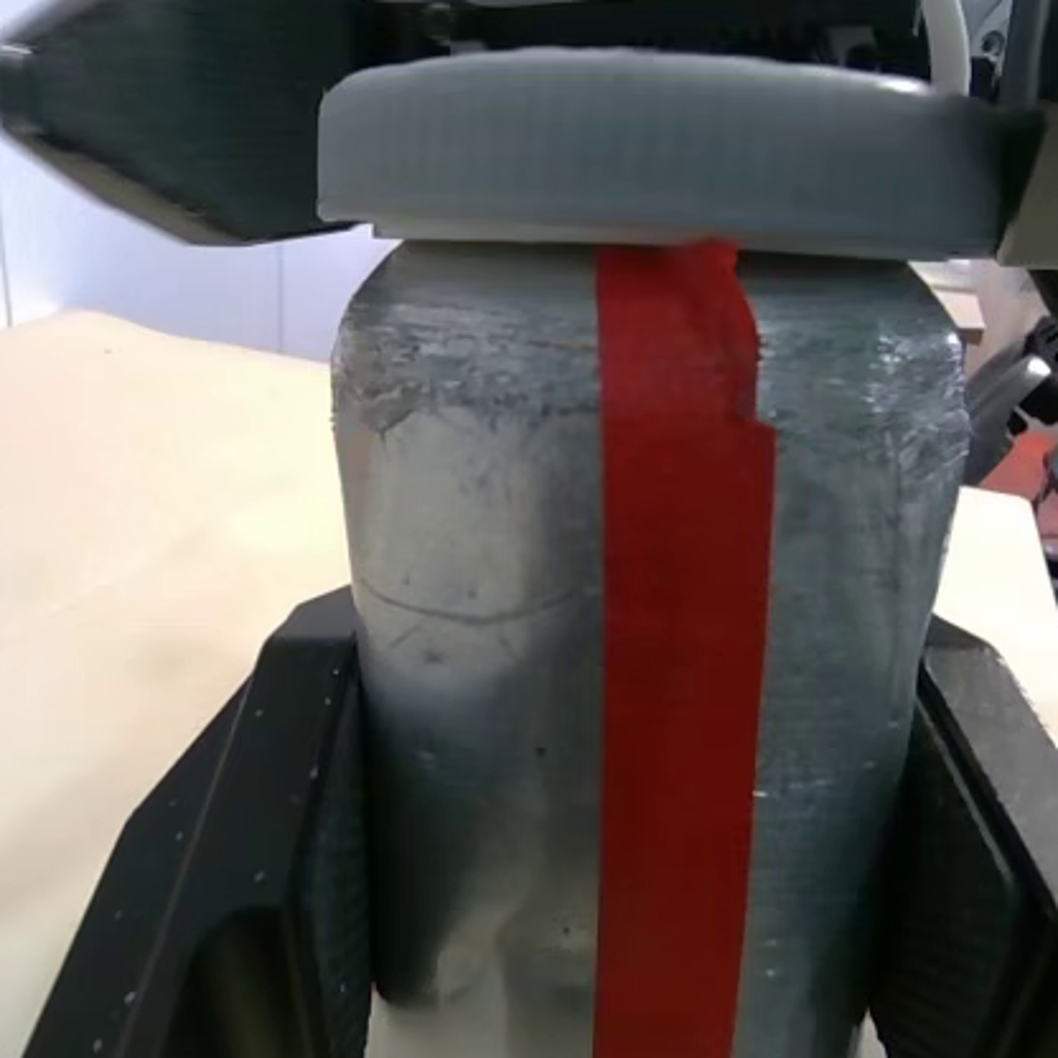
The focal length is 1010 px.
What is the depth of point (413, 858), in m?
0.073
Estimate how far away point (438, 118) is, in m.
0.061
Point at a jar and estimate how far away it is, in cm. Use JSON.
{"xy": [634, 698], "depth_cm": 6.2}
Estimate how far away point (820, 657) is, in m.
0.063
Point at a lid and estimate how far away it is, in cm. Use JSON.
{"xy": [659, 151], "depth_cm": 5.9}
